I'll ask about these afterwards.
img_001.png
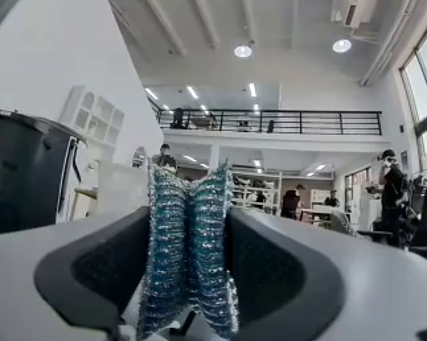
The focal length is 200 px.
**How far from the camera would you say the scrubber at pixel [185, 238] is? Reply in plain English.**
The camera is separated from the scrubber at pixel [185, 238] by 10 cm.

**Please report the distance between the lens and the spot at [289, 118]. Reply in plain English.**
From where the picture was taken, the spot at [289, 118] is about 522 cm away.

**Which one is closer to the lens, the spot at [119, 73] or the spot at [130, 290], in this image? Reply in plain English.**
In the depth comparison of the spot at [119, 73] and the spot at [130, 290], the closer one is the spot at [130, 290].

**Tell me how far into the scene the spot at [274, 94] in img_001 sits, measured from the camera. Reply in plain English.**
From where the picture was taken, the spot at [274, 94] in img_001 is about 543 cm away.

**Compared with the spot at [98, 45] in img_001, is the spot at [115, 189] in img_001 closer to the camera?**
yes

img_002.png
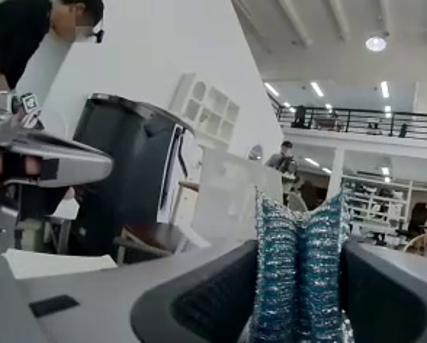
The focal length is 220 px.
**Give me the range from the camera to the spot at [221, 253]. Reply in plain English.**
From the viewpoint of this photo, the spot at [221, 253] is 9 cm away.

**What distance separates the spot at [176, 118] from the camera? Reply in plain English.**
The scene depth at the spot at [176, 118] is 145 cm.

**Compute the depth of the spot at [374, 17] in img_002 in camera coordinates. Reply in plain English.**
The picture puts the spot at [374, 17] in img_002 at a depth of 336 cm.

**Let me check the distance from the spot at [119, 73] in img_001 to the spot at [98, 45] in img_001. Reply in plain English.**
The spot at [119, 73] in img_001 and the spot at [98, 45] in img_001 sit about 61 cm from each other.

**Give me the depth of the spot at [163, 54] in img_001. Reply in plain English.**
The spot at [163, 54] in img_001 lies at roughly 603 cm from the camera.

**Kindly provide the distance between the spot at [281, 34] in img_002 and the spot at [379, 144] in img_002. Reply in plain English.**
The distance of the spot at [281, 34] in img_002 from the spot at [379, 144] in img_002 is about 427 cm.

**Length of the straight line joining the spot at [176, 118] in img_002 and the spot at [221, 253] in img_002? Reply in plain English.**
distance from the spot at [176, 118] in img_002 to the spot at [221, 253] in img_002 is roughly 143 cm

